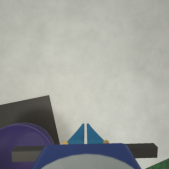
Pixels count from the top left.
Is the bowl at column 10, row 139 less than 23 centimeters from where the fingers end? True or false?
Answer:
false
